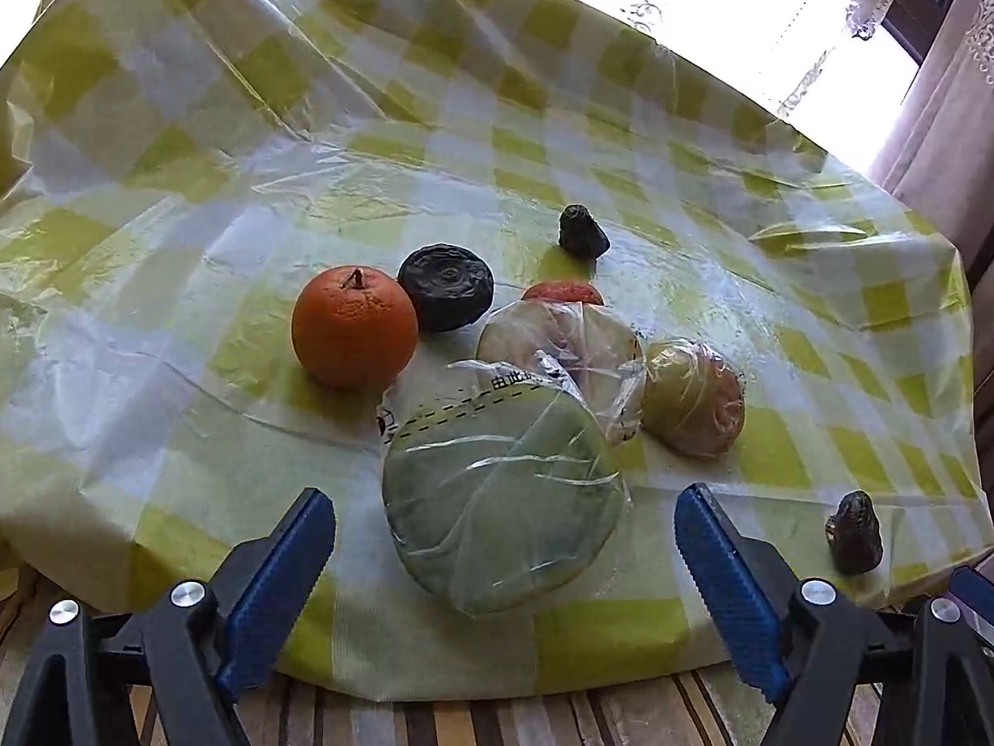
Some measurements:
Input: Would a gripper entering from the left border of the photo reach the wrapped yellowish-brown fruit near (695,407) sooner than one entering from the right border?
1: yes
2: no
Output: 2
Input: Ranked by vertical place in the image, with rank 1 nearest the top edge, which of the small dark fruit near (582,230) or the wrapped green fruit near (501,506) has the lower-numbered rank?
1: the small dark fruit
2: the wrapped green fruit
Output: 1
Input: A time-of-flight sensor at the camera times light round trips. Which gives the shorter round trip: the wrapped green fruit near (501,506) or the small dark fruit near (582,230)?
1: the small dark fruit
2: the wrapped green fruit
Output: 2
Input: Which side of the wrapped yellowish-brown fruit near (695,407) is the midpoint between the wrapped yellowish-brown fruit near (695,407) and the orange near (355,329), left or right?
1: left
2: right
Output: 1
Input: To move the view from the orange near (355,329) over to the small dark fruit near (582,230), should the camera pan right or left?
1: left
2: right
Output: 2
